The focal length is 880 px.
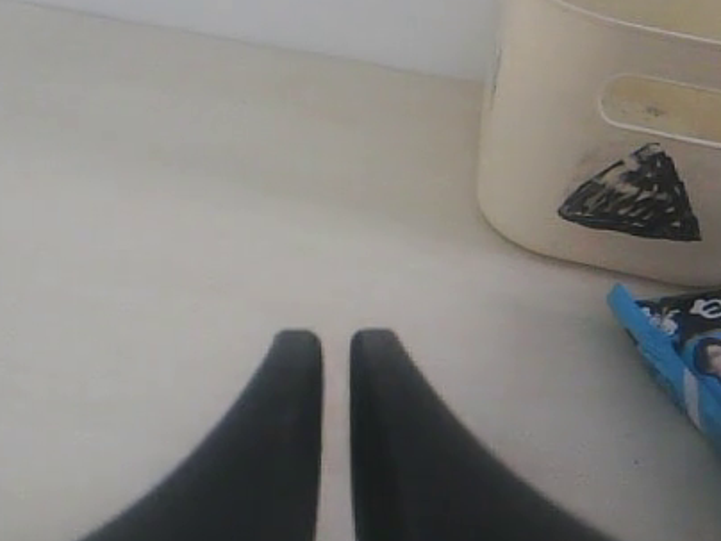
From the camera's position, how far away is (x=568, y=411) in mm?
389

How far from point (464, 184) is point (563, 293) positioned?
107 mm

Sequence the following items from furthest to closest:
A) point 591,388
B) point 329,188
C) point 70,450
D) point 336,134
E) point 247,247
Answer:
point 336,134 → point 329,188 → point 247,247 → point 591,388 → point 70,450

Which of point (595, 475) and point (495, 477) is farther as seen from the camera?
point (595, 475)

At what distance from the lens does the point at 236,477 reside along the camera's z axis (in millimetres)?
78

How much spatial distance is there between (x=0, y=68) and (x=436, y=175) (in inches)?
11.77

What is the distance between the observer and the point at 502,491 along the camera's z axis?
0.079 m

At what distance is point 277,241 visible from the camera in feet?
1.506

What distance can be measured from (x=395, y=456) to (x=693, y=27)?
0.576m

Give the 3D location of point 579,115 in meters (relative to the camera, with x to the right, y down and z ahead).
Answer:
(0.105, -0.075, 0.420)

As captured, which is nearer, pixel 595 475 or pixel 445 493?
pixel 445 493

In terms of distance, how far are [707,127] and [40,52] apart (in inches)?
17.26

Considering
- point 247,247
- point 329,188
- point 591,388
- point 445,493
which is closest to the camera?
point 445,493

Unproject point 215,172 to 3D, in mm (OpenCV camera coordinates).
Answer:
(-85, -57, 506)

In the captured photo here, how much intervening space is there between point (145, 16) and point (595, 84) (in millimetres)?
394

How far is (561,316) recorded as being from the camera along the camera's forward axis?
1.455 feet

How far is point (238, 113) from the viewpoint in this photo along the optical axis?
573 millimetres

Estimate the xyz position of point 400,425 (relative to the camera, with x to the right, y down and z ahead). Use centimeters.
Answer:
(0.4, 1.5, 9.0)

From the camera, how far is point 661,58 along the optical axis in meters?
0.387

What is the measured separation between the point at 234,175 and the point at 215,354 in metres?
0.154

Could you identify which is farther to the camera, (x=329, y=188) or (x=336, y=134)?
(x=336, y=134)

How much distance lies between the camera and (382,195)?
20.20 inches

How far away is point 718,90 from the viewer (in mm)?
390
